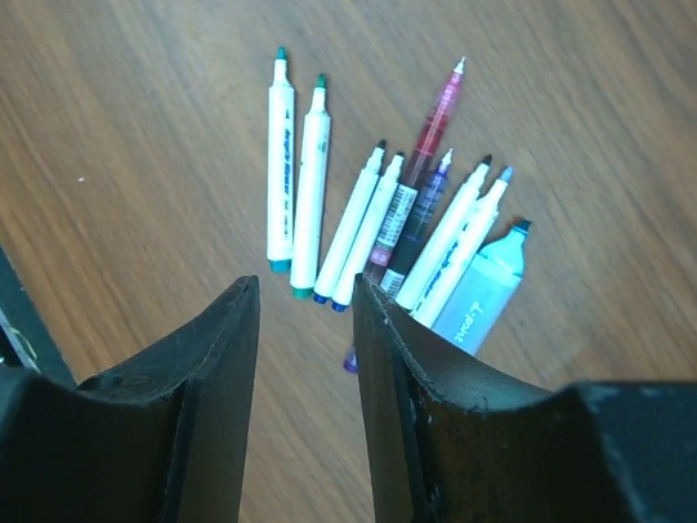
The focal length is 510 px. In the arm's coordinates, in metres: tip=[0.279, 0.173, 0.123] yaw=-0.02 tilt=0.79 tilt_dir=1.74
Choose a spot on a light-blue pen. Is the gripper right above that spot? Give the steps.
Light-blue pen: at (492, 278)
Where the gripper would land: (346, 240)
Offset right in the picture ~ 0.069 m
Offset up in the picture ~ -0.016 m
Picture right, in the arm's axes = (cos(yaw), sin(yaw)) = (cos(-0.02), sin(-0.02)) = (1.000, -0.020)
Picture up, in the arm's axes = (-sin(yaw), cos(yaw)) = (0.020, 1.000)
Move = offset right * picture right + offset up * picture up = 0.069 * (1.000, -0.020) + (-0.016) * (0.020, 1.000) = (0.069, -0.017) m
Goal = tip + move = (0.279, 0.173) + (0.069, -0.017) = (0.348, 0.156) m
Length of the move = sqrt(0.069**2 + (-0.017)**2) = 0.071 m
Lined up (within 0.02 m)? 0.071 >= 0.02, so no
